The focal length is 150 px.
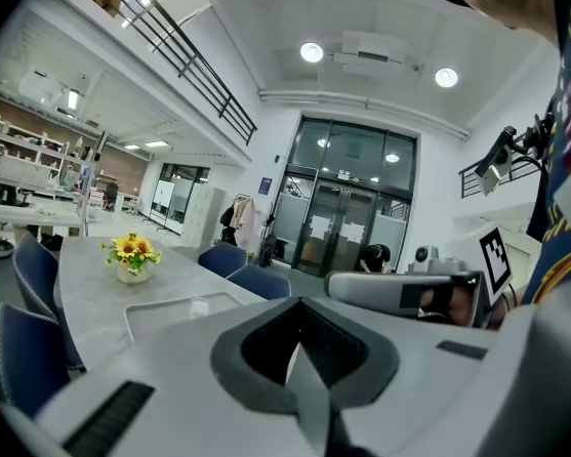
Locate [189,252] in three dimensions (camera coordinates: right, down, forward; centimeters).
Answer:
(-230.5, 58.2, 341.0)

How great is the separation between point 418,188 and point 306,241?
3226 mm

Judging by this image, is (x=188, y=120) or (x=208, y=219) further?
(x=208, y=219)

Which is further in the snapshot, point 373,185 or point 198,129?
point 373,185

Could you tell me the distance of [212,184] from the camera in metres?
4.523

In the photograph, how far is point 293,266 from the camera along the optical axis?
398.7 centimetres

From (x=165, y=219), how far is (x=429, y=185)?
27.332 ft

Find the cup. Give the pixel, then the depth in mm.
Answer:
[198,307], 363 mm

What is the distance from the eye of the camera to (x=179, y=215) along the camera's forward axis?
506.9cm

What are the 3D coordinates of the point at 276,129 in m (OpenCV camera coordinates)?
(-0.311, -2.911, 4.086)

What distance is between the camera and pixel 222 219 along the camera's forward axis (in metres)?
3.626

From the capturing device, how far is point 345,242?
370.7 centimetres

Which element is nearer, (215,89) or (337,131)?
(215,89)

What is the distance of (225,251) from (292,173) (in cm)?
350.0

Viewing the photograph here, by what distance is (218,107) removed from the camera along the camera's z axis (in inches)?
111.49

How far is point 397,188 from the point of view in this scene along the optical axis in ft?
11.010

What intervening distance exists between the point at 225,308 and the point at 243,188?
4.080 metres

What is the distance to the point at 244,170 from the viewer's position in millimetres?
4249
